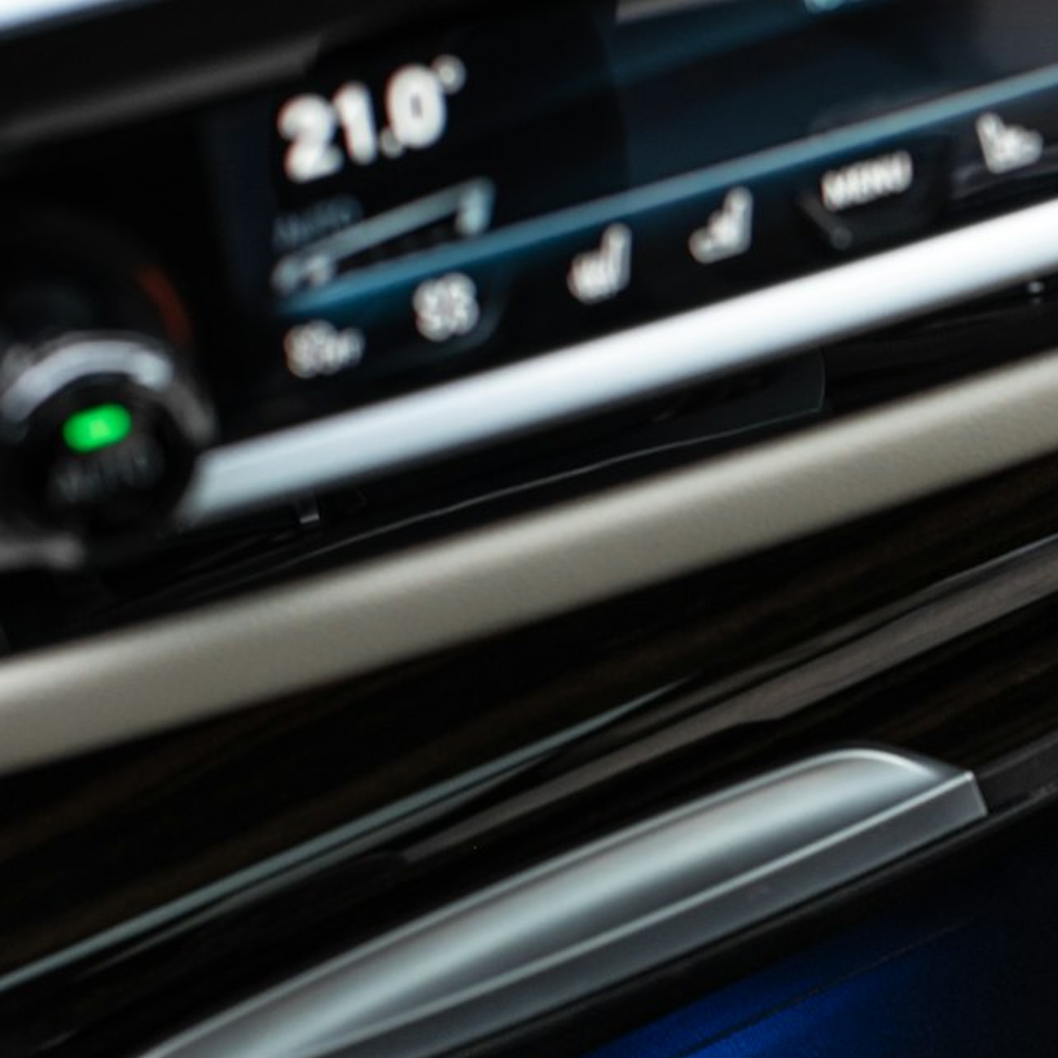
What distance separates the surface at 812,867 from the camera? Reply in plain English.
From the lens, the surface at 812,867 is about 62 centimetres away.
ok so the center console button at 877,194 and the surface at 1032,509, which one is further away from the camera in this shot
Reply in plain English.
Measured from the camera, the farther of the center console button at 877,194 and the surface at 1032,509 is the surface at 1032,509.
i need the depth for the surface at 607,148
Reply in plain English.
The camera sees the surface at 607,148 at a depth of 51 centimetres.
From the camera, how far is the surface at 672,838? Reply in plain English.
As far as I can tell, the surface at 672,838 is 61 centimetres from the camera.
